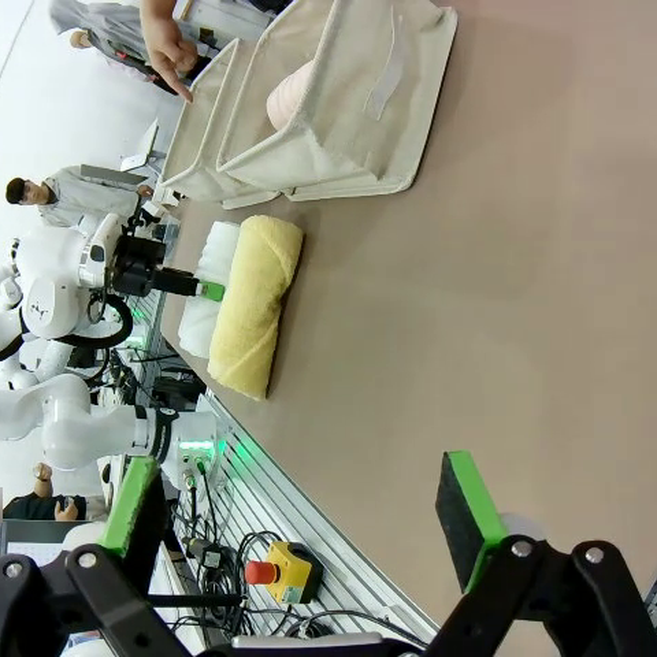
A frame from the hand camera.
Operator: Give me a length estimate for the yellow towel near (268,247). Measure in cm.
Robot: Measured along its longest side, the yellow towel near (268,247) is about 21 cm.
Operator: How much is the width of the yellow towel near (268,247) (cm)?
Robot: In reality, the yellow towel near (268,247) is 7 cm wide.
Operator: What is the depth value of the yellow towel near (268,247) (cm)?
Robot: The yellow towel near (268,247) sits 58 cm from the camera.
